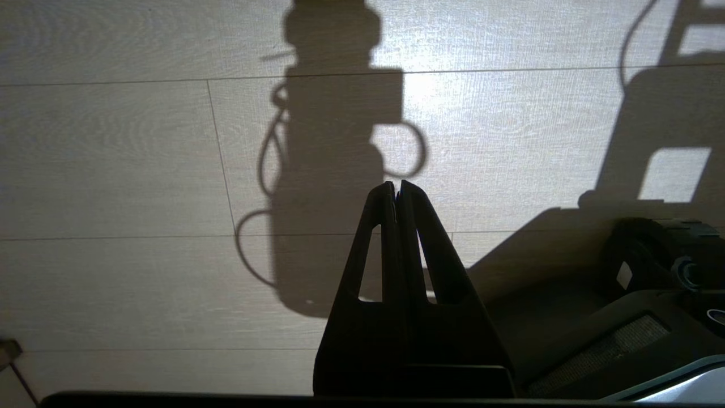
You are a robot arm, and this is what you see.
Length of the straight line joining the spot at x=594, y=347 and the spot at x=449, y=52 in inches? -> 12.2
Which one is farther, camera-wise: the spot at x=594, y=347 or the spot at x=630, y=125? -> spot at x=630, y=125
how much behind the spot at x=449, y=52 is the spot at x=113, y=171
Give it in inches. -> 2.5
